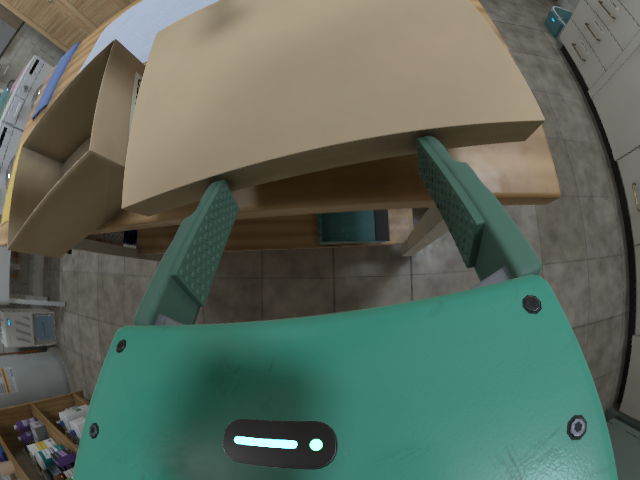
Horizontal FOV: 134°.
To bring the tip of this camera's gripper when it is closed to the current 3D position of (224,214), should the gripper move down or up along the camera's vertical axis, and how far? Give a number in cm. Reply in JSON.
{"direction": "down", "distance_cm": 2.1}

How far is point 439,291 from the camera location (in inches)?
38.47

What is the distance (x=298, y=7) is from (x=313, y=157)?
12.6cm

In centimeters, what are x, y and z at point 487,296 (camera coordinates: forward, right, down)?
(4.3, 3.1, 1.0)

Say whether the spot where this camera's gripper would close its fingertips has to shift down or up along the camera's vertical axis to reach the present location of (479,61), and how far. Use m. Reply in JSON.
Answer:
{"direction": "up", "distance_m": 0.069}

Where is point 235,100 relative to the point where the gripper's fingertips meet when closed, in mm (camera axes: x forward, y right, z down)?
(0, -50, -48)

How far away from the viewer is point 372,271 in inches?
40.98

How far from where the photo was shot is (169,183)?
14.3 centimetres

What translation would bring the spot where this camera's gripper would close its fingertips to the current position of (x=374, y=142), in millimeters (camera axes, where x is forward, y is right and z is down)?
(-14, 27, -13)

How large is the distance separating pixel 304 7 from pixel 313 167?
0.126 metres

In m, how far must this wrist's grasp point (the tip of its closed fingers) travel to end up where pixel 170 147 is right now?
0.097

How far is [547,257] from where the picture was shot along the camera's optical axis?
89.2 centimetres

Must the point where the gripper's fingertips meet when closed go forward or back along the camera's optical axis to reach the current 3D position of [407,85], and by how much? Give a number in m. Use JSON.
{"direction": "back", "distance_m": 0.019}

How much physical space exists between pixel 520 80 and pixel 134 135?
259 mm

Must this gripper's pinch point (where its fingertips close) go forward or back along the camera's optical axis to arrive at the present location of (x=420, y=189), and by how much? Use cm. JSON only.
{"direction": "forward", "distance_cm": 6.2}

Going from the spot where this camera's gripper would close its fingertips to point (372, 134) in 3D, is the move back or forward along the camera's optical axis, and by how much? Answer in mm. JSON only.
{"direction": "back", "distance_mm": 19}

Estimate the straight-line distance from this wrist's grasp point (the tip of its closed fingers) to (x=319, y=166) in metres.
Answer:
0.009

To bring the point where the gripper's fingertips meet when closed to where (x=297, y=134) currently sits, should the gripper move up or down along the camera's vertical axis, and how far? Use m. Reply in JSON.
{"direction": "up", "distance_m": 0.018}

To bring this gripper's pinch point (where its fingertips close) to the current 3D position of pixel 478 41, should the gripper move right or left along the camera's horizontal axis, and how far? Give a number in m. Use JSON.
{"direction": "right", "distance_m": 0.098}

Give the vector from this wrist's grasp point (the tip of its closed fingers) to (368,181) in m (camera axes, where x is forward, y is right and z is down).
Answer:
(0.071, 0.038, -0.012)
